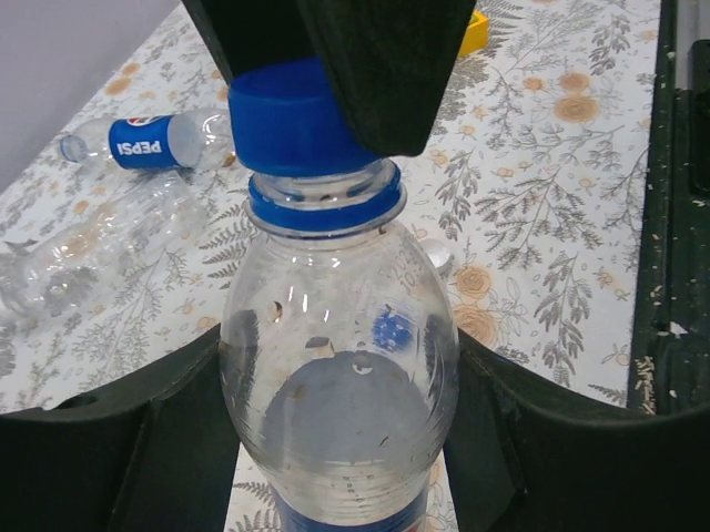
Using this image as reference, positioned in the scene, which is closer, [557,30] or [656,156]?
[656,156]

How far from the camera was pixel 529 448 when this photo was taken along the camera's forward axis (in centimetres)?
6.5

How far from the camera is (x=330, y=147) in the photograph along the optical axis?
0.07 metres

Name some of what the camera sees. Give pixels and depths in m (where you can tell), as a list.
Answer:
- clear Pepsi bottle (338,377)
- cap (291,116): 0.066 m
- Pepsi-labelled bottle (144,139): 0.453 m

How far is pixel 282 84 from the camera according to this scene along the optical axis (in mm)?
70

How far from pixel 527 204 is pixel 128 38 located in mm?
673

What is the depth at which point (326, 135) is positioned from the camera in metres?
0.07

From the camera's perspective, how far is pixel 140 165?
0.48 m

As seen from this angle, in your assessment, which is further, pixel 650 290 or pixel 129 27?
pixel 129 27

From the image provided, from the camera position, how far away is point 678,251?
330mm

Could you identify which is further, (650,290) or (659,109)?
(659,109)

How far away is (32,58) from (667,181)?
744mm

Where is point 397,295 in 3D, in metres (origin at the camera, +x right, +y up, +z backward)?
(0.010, -0.005, -0.089)

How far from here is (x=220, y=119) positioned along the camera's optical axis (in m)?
0.50

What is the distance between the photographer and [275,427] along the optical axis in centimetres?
9.2

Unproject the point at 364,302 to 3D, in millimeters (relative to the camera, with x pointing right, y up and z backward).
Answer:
(4, -6, -85)

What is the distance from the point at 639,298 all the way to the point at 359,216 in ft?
1.05

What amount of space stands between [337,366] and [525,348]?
10.39 inches
